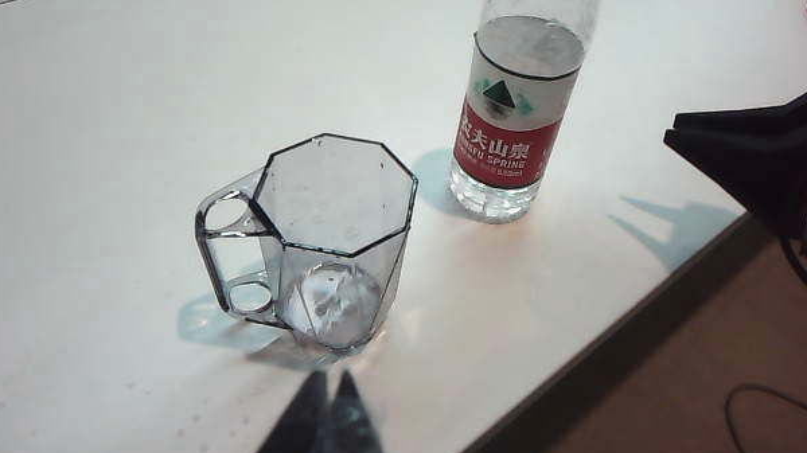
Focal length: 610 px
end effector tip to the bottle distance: 10.4 in
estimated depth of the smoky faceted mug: 13.3 in
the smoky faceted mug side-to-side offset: 1.0 in to the left
